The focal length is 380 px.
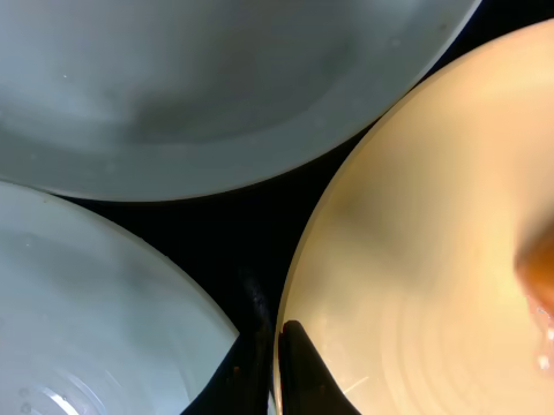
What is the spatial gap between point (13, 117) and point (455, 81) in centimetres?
12.4

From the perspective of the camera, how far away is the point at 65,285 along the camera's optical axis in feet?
0.342

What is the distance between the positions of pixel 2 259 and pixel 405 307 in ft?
0.383

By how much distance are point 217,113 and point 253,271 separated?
48 mm

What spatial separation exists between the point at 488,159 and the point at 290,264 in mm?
67

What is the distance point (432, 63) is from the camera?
0.101 metres

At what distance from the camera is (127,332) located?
10.8 cm

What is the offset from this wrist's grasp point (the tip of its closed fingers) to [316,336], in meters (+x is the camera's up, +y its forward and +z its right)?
(-0.004, 0.015, 0.013)

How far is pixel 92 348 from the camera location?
109 mm

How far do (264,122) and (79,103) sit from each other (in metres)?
0.054

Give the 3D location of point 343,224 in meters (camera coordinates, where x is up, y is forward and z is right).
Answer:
(-0.005, 0.107, 0.019)

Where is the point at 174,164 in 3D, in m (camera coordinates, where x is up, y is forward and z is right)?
(0.012, 0.105, -0.029)

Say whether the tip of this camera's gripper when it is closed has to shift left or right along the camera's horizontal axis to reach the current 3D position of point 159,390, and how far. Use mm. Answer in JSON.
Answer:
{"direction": "left", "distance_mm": 33}

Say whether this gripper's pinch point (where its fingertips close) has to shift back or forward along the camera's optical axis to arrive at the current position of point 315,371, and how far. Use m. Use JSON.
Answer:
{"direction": "back", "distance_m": 0.029}

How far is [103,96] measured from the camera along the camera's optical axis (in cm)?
10.8

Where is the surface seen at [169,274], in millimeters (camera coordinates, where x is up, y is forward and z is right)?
(-19, 102, -30)

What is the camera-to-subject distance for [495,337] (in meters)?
0.120

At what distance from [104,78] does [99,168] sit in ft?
0.088

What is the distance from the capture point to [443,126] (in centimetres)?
10.7

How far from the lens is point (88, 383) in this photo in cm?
11.2

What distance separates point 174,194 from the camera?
10.0 centimetres

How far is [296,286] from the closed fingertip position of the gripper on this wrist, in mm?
17
